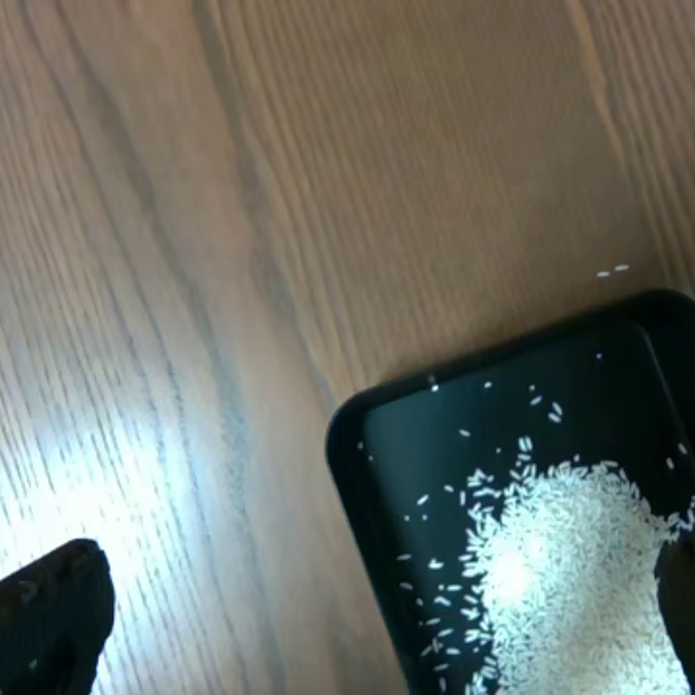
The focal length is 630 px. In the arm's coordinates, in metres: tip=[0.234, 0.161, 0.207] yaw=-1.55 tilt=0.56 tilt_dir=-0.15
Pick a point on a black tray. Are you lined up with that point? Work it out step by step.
Black tray: pixel (628, 363)
Where the gripper would land: (331, 457)
Error right in the image ≈ 0.151 m
Error up in the image ≈ 0.049 m
Image right, in the arm's axes = (cos(yaw), sin(yaw)) = (cos(-1.55), sin(-1.55)) = (0.021, -1.000)
Image up, in the arm's axes = (-sin(yaw), cos(yaw)) = (1.000, 0.021)
Move = error right × image right + error up × image up = 0.151 × (0.021, -1.000) + 0.049 × (1.000, 0.021) = (0.052, -0.150) m
New position = tip + move = (0.234, 0.161) + (0.052, -0.150) = (0.286, 0.011) m
Distance to move = √(0.052² + (-0.150)²) = 0.159 m
Lined up (within 0.02 m)? 0.159 ≥ 0.02, so no
